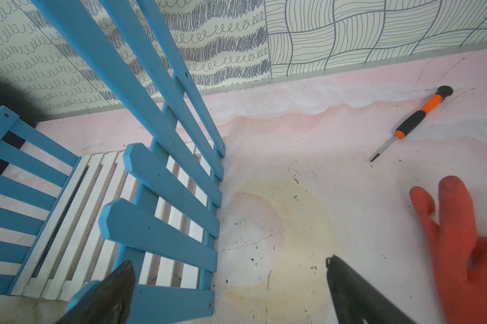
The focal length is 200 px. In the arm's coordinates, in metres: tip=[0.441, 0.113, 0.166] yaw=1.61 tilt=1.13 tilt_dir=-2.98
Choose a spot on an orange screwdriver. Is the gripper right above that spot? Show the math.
Orange screwdriver: at (412, 121)
Where the gripper would land: (264, 296)
Offset right in the picture ≈ 0.205 m
Offset up in the picture ≈ 0.170 m
Picture right, in the arm's axes = (cos(yaw), sin(yaw)) = (cos(1.61), sin(1.61)) = (-0.039, 0.999)
Picture up, in the arm's axes = (-sin(yaw), cos(yaw)) = (-0.999, -0.039)
Move = offset right × picture right + offset up × picture up = 0.205 × (-0.039, 0.999) + 0.170 × (-0.999, -0.039) = (-0.178, 0.198) m
New position = tip + move = (0.441, 0.113) + (-0.178, 0.198) = (0.263, 0.311) m
Length of the move = √((-0.178)² + 0.198²) = 0.266 m
Lined up (within 0.02 m)? 0.266 ≥ 0.02, so no
